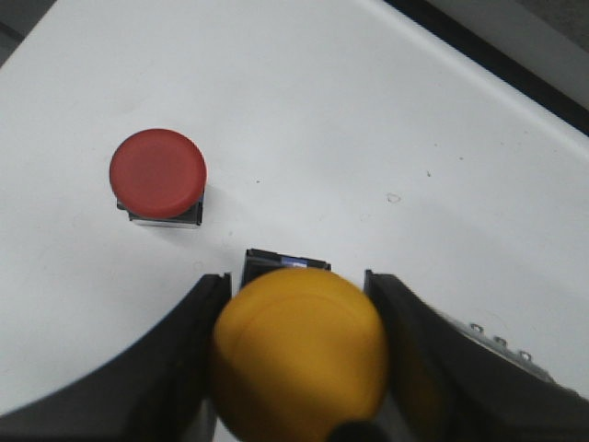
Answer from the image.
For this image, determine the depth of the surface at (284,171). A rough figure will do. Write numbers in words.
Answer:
Twenty-seven centimetres
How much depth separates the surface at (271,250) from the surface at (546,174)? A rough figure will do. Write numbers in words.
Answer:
Five centimetres
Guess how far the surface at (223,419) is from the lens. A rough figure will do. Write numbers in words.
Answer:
Ten centimetres
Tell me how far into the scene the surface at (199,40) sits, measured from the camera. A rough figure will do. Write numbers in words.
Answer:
Twenty-eight centimetres
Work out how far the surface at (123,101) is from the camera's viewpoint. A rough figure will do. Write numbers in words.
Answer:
Twenty-six centimetres
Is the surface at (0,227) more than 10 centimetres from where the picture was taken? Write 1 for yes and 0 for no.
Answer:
1
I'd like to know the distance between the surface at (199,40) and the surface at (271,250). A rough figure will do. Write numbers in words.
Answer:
Fourteen centimetres
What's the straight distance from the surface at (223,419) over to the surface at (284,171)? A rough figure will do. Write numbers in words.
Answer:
Nineteen centimetres
